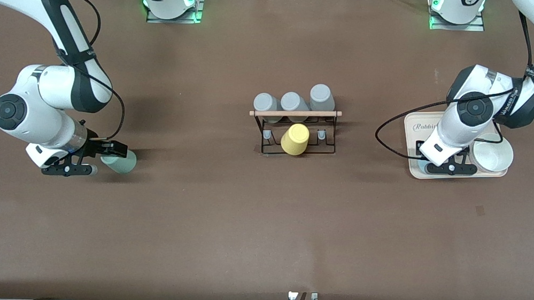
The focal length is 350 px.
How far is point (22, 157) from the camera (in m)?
1.105
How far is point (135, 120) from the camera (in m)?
1.146
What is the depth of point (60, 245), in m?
1.016
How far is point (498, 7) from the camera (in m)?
1.290
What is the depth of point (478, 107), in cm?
68.4
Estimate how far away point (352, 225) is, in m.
1.035
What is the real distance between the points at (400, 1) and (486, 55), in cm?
36.4
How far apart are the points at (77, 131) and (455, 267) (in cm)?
105.0
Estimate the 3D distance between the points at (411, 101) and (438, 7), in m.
0.384
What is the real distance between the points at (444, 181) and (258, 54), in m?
0.748
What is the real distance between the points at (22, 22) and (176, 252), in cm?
103.7
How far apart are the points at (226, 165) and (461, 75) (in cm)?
71.5
